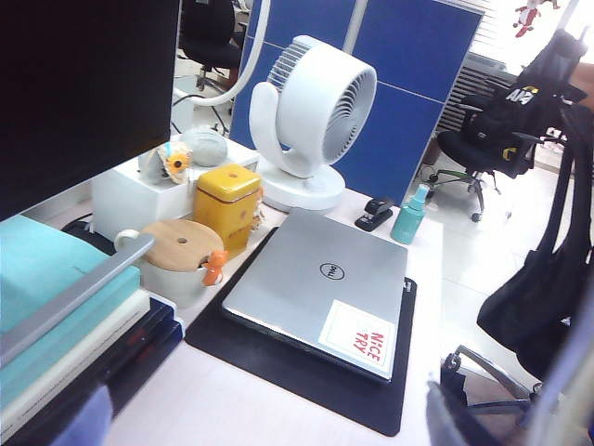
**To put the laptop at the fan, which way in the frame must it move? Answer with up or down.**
up

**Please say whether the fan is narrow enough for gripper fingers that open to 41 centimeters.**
yes

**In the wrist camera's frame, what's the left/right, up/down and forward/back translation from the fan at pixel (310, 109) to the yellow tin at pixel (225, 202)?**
left by 11.6 centimeters, then down by 16.5 centimeters, then back by 14.8 centimeters

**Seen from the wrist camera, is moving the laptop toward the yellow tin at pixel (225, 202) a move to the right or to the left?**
left

